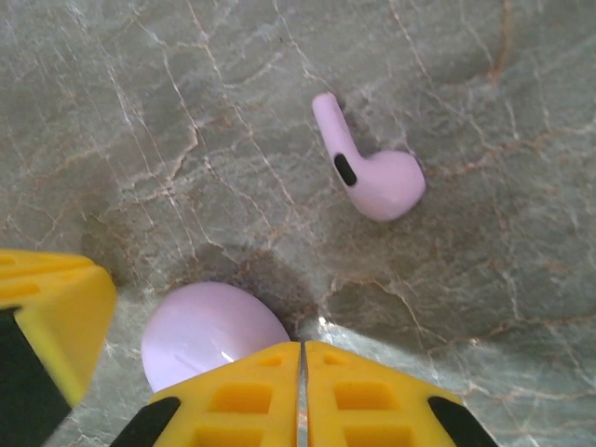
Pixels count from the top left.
Q1. Can you see whether the spot at pixel (142, 283) or the spot at pixel (449, 56) is farther from the camera? Tell me briefly.
A1. It would be the spot at pixel (142, 283).

Q2. What's the 3D distance the lavender charging case at pixel (212, 333) to the spot at pixel (214, 354)? Tell me briefly.
A2. approx 0.6 centimetres

Q3. Distance of the spot at pixel (75, 43) from the lens? Tell me briefly.
A3. Roughly 11.3 centimetres.

